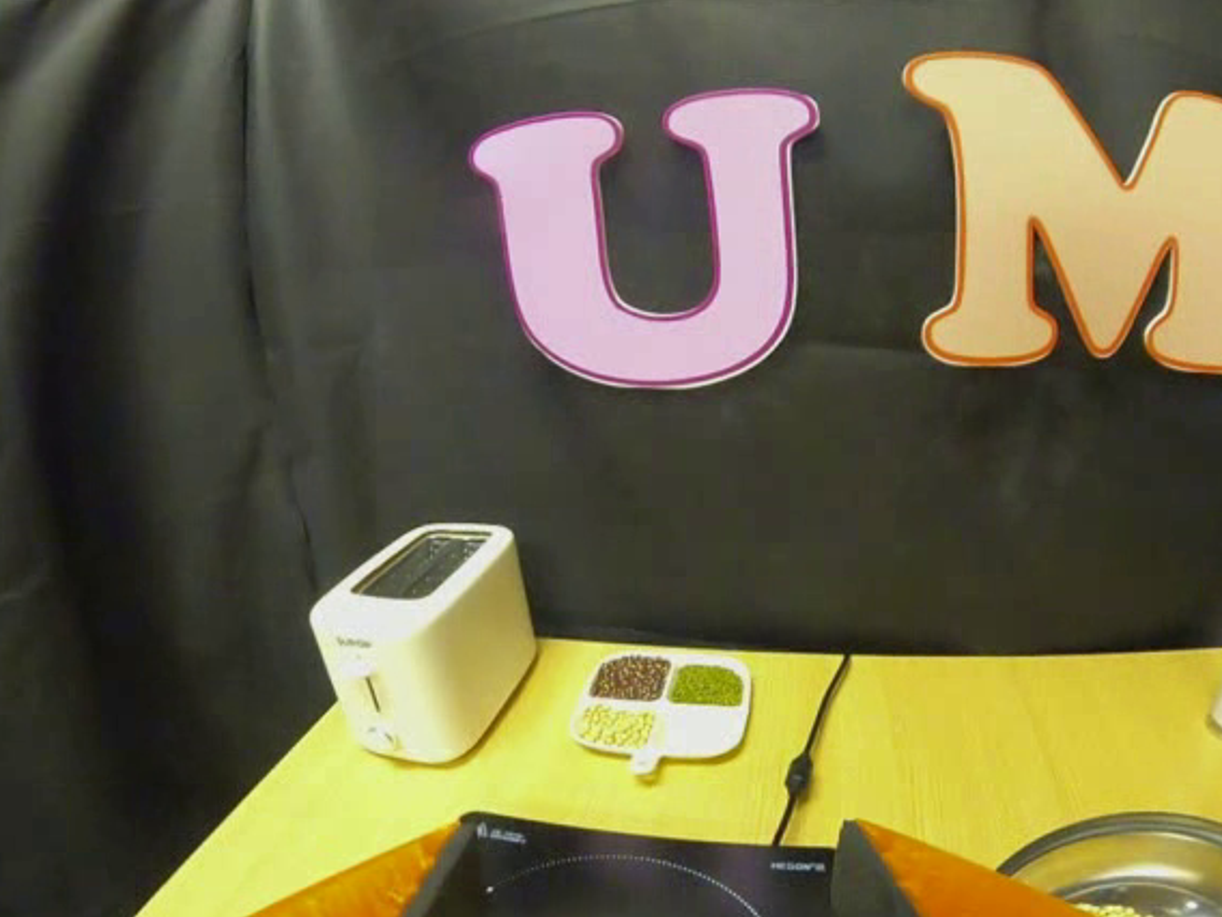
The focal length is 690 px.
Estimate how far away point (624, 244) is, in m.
0.534
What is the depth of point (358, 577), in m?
0.573
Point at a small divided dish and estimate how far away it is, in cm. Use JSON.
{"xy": [665, 700], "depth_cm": 61.0}
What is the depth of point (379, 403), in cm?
67.3
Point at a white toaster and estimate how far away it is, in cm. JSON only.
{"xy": [427, 640], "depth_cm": 50.8}
